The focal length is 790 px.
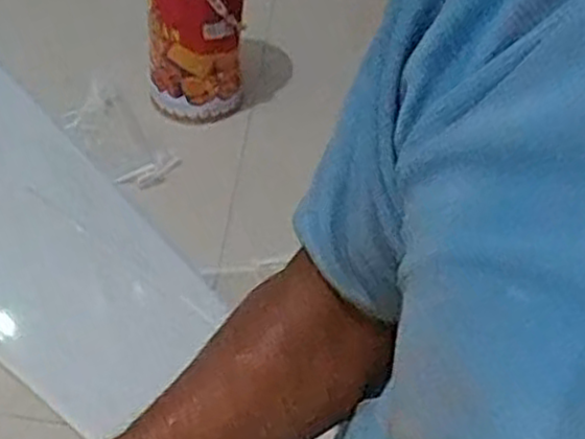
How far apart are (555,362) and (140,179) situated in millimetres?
946

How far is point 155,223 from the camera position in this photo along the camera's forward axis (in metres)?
1.10

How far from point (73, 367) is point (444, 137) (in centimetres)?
82.9

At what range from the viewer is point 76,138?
119.7cm

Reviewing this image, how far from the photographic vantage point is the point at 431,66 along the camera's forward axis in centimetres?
27.4

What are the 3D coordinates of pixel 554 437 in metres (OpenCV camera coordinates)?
(0.073, 0.061, 0.230)

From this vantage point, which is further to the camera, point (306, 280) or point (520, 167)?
point (306, 280)

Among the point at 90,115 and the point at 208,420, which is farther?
the point at 90,115

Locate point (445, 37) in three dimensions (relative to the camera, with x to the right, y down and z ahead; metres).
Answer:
(0.050, -0.059, 0.267)

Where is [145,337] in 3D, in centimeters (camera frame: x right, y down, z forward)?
(-19.4, 15.6, 103.4)

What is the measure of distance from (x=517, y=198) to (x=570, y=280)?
30 mm

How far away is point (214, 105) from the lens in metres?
1.22

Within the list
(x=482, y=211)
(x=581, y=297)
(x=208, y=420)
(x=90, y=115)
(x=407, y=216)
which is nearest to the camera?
(x=581, y=297)

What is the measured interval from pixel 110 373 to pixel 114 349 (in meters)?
0.03

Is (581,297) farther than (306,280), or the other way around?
(306,280)

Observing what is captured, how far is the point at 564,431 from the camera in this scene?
0.23 m

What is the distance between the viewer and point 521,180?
0.24 m

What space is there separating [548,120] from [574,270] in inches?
1.67

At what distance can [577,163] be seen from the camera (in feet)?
0.73

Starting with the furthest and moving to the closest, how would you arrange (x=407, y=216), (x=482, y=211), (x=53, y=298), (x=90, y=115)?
(x=90, y=115)
(x=53, y=298)
(x=407, y=216)
(x=482, y=211)

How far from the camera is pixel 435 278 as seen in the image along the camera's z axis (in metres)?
0.27

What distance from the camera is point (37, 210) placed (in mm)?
1054

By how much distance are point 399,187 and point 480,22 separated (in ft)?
0.22
